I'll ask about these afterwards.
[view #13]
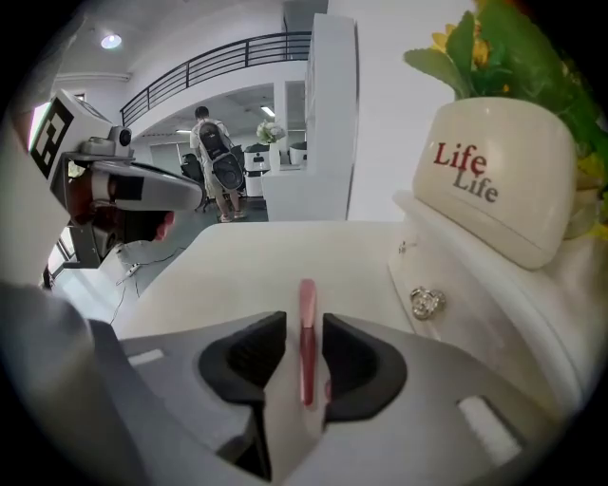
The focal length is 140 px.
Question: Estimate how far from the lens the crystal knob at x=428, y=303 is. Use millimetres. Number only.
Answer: 86

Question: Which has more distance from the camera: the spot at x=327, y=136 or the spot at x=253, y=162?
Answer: spot at x=253, y=162

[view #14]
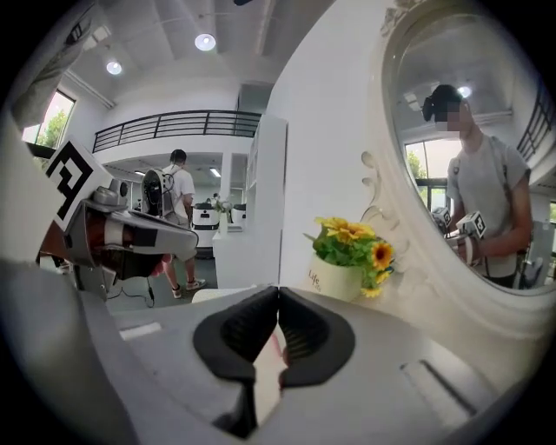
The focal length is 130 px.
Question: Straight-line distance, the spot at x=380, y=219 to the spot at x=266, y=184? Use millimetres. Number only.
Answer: 1006

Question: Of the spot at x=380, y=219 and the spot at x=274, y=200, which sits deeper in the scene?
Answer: spot at x=274, y=200

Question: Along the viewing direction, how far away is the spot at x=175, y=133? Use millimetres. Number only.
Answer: 2784

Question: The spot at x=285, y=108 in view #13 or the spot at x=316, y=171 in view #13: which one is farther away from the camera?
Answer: spot at x=285, y=108 in view #13

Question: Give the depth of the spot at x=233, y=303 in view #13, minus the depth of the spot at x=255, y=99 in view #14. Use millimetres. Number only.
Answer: -3072

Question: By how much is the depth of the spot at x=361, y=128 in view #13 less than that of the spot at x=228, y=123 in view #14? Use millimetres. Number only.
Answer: 2448

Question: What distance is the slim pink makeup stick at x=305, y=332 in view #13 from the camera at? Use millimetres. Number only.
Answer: 112

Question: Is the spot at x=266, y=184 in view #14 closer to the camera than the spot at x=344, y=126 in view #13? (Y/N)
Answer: N.

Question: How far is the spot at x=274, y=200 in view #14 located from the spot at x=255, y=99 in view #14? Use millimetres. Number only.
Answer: 4180

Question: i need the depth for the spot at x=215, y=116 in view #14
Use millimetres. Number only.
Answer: 3027

